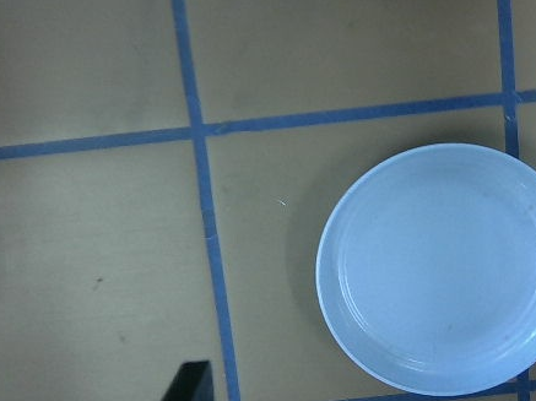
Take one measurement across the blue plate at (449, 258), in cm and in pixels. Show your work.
Physical size ≈ 19.9 cm
Opposite edges: (448, 144), (448, 395)
Size in the image = 395 - 144 = 251 px
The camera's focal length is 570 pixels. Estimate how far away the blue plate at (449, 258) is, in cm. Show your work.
Distance from the camera = focal length * physical size / size in the image = 570 * 19.9 / 251 = 45.2 cm
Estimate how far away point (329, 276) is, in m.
0.442
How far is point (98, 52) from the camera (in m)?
0.426
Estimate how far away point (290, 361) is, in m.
0.466
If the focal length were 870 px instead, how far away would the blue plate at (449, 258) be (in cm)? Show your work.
Distance from the camera = focal length * physical size / size in the image = 870 * 19.9 / 251 = 69.0 cm
